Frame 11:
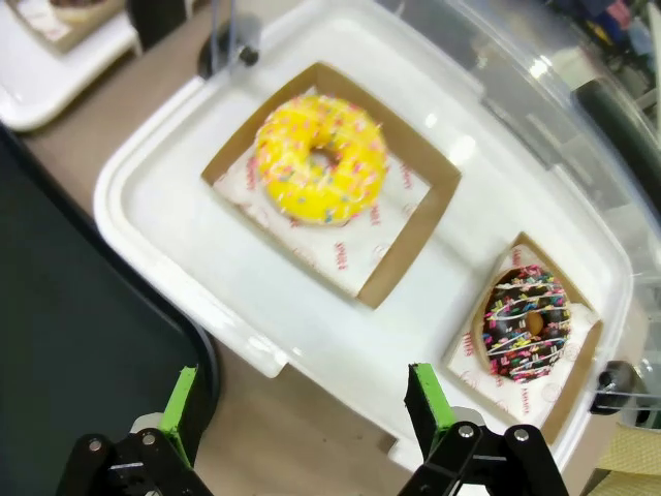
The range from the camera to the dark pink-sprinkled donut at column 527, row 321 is 244 mm.
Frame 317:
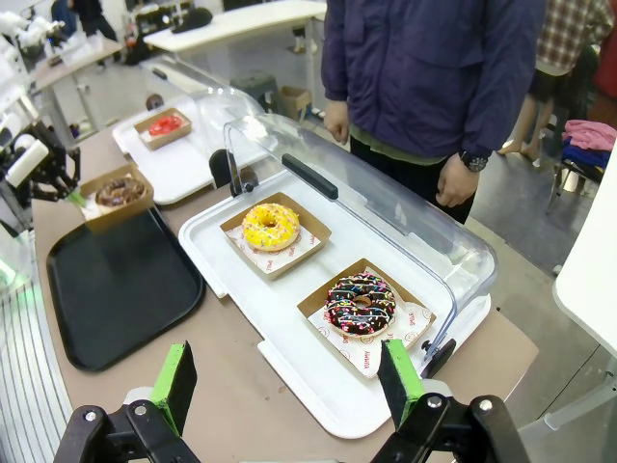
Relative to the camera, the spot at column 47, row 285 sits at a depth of 572 mm.
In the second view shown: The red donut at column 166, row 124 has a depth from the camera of 846 mm.
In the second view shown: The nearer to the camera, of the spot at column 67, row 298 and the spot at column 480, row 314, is the spot at column 480, row 314.
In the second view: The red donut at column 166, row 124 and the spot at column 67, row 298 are 514 mm apart.
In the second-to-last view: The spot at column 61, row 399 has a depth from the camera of 208 mm.
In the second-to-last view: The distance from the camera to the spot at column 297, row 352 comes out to 241 mm.
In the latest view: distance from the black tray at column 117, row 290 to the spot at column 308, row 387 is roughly 375 mm
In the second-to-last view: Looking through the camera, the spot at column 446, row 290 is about 256 mm away.
